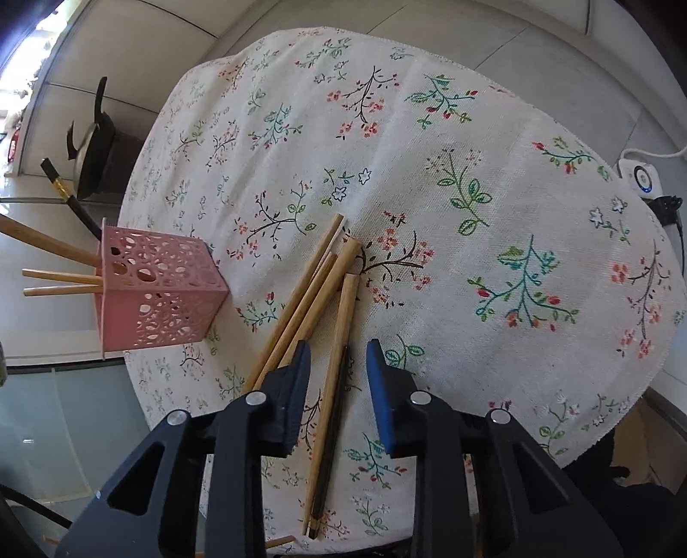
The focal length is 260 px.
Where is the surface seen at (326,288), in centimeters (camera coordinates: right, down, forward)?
(-0.7, 0.3, 14.6)

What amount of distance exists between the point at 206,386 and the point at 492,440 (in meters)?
0.242

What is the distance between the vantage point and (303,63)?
6.49 inches

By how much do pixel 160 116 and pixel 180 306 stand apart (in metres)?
0.392

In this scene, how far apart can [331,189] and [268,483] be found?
24.4 cm

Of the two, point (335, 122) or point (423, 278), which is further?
point (335, 122)

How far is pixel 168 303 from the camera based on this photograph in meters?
0.155

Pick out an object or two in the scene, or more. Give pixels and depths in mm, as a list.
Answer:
- black chopstick (335, 413): 146 mm
- loose chopsticks (318, 283): 150 mm

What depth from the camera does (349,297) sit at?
13.8 centimetres

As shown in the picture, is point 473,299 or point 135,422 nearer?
point 473,299

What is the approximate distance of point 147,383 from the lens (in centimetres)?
31.3

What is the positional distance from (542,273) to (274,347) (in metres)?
0.158

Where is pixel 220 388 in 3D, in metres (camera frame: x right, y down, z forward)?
(-0.107, 0.094, 0.207)

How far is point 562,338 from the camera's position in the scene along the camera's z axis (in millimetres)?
88

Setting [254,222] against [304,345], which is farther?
[254,222]

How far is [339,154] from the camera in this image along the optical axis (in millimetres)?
147

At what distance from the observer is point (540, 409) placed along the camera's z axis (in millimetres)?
90

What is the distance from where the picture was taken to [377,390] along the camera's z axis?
0.094 meters
